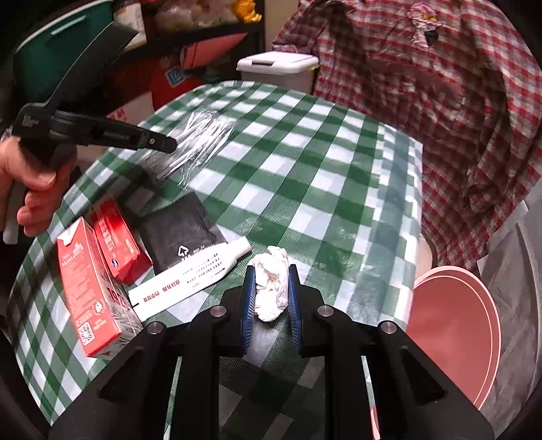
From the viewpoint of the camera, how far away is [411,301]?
0.15m

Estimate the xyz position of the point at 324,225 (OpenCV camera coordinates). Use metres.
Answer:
(0.049, 0.003, 0.185)

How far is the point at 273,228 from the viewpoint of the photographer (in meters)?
0.18

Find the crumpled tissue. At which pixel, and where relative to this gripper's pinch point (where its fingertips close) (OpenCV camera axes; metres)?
(271, 284), offset (-0.001, 0.004, 0.000)

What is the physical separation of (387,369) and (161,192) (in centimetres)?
24.3

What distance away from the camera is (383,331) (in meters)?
0.06

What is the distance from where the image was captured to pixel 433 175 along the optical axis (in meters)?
0.45

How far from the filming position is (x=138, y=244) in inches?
6.08

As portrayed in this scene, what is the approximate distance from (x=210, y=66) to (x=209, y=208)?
0.64 meters

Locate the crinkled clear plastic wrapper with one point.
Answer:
(200, 142)

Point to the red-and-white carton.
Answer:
[91,291]

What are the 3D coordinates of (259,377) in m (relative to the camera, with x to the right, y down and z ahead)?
(-0.008, 0.108, 0.114)

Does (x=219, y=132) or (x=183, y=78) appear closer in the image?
(x=219, y=132)

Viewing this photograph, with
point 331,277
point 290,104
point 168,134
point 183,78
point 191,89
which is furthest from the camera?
point 191,89

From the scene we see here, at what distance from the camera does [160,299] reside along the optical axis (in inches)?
5.61

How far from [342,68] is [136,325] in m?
0.78

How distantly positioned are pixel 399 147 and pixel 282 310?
0.30 m

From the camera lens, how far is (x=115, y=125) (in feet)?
0.35

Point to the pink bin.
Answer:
(454, 331)

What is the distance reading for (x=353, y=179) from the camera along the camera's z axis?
0.719 ft

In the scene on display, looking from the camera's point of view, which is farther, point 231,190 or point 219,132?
point 219,132
